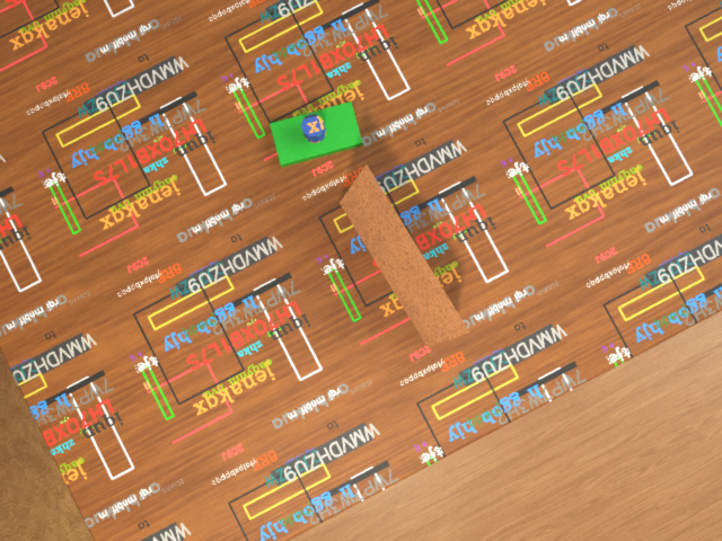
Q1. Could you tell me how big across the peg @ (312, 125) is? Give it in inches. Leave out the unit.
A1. 0.7

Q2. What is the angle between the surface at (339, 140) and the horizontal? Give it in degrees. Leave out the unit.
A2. 0

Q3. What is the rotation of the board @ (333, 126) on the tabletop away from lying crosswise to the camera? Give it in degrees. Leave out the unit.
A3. 15

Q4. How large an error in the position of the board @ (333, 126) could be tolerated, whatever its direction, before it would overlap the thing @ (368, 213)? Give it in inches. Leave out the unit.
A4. 1.4

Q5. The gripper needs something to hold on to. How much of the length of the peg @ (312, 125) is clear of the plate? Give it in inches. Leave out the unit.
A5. 0.9

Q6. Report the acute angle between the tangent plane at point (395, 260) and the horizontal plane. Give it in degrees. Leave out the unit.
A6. 73

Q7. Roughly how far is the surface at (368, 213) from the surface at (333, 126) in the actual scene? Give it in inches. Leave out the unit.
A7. 3.5

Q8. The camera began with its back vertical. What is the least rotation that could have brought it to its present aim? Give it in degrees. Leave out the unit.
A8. 86

